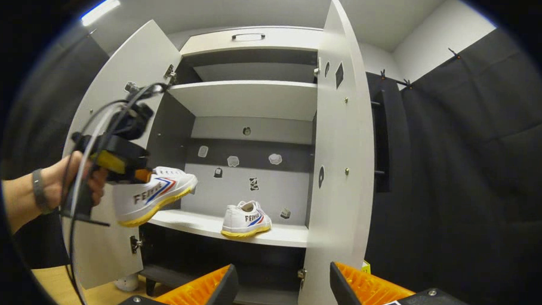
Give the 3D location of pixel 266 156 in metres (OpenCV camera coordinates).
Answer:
(-0.017, 0.018, 0.720)

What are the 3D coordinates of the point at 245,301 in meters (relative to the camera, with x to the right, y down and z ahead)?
(-0.067, 0.382, 0.308)

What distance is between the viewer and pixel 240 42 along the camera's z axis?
1.721 ft

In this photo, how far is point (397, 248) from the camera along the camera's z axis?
0.637m

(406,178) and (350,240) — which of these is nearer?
(350,240)

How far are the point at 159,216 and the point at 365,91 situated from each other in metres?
0.581

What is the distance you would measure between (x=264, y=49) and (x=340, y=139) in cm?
47.3

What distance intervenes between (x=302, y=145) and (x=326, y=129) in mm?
400

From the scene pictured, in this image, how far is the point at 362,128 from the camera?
170 millimetres

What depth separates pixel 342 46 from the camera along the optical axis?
0.236m

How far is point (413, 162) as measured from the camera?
0.777 m

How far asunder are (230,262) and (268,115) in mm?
638

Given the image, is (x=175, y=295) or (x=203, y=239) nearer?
(x=175, y=295)

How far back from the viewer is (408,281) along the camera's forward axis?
51.0 cm

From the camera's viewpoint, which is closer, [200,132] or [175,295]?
[175,295]

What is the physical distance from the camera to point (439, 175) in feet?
1.969

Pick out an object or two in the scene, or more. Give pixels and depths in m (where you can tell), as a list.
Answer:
- light shoe cabinet [250, 136]: 0.749 m
- strip light [101, 9]

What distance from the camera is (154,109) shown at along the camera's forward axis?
478 mm
